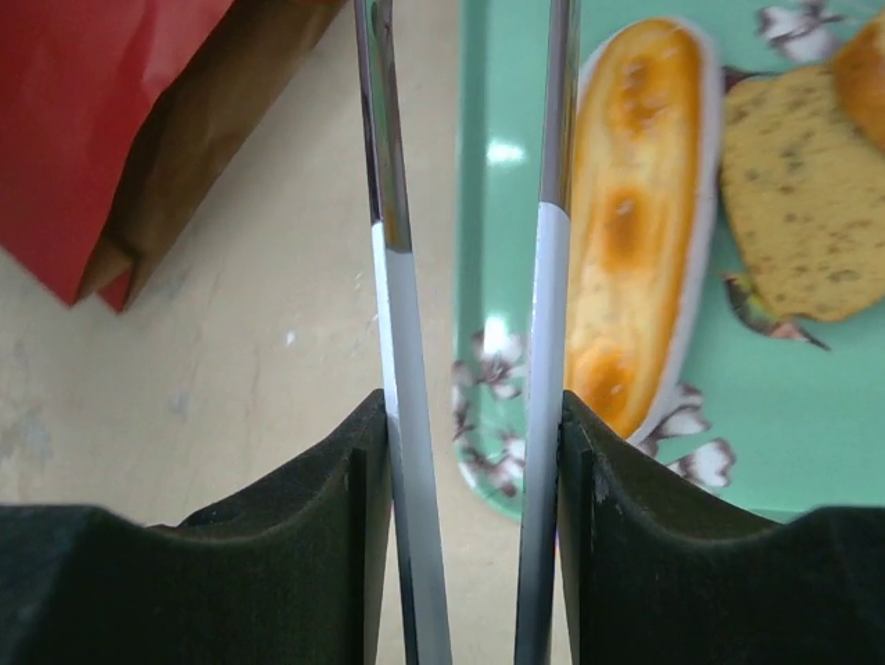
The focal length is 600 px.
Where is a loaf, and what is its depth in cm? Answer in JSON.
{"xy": [831, 233], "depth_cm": 25.5}
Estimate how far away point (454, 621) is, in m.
0.321
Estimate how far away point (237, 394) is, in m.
0.349
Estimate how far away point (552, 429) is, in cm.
13.0
